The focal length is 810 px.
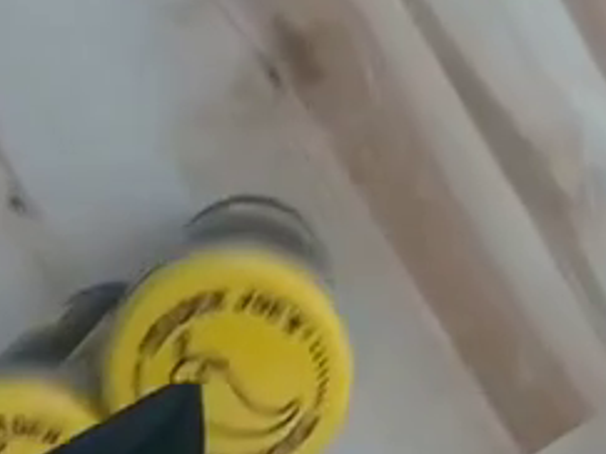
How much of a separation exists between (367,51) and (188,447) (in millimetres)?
182

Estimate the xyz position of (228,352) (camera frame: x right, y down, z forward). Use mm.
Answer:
(-14, 24, 155)

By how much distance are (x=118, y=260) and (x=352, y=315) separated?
0.078 metres

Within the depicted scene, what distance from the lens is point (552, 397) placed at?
0.274 metres

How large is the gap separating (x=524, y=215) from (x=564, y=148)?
26 mm

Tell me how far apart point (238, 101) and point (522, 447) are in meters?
0.154

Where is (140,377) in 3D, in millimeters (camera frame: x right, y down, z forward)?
(-31, 29, 156)

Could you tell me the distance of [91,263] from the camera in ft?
0.867

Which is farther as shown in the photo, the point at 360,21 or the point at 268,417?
the point at 360,21

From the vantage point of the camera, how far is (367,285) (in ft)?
0.876

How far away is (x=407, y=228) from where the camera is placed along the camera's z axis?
0.265 m

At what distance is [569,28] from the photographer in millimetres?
257

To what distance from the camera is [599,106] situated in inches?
10.26

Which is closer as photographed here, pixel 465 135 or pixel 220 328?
pixel 220 328

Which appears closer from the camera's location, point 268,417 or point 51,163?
point 268,417

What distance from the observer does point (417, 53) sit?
258 mm

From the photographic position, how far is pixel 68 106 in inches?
10.15

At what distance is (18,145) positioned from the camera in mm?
259

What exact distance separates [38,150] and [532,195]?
15.9 cm

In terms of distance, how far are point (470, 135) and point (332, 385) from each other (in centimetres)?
12.9

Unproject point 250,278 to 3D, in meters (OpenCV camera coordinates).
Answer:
(-0.009, 0.010, 0.153)
